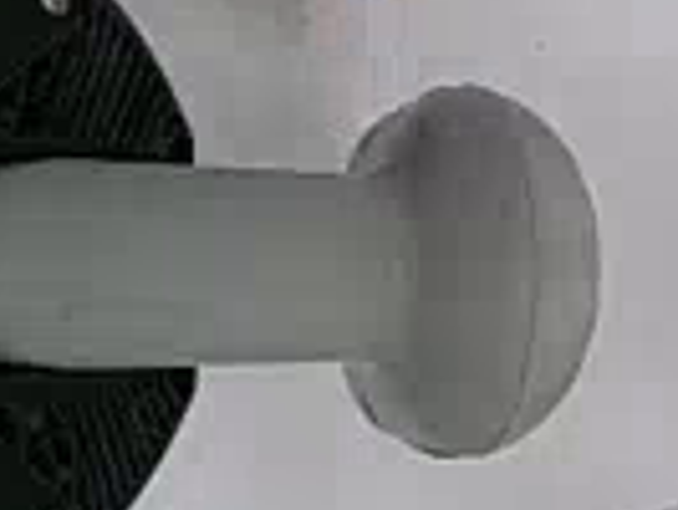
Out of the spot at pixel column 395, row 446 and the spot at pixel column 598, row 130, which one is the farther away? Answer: The spot at pixel column 598, row 130
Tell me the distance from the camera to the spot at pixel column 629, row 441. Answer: 45.1 cm
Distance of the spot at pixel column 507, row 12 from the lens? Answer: 39.6 cm
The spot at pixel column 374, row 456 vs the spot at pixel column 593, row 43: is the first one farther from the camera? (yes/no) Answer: No
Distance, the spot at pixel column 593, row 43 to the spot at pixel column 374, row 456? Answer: 19.8 cm
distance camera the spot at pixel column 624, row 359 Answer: 45.0 cm
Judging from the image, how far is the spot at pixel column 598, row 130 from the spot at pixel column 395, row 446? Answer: 16.7 cm
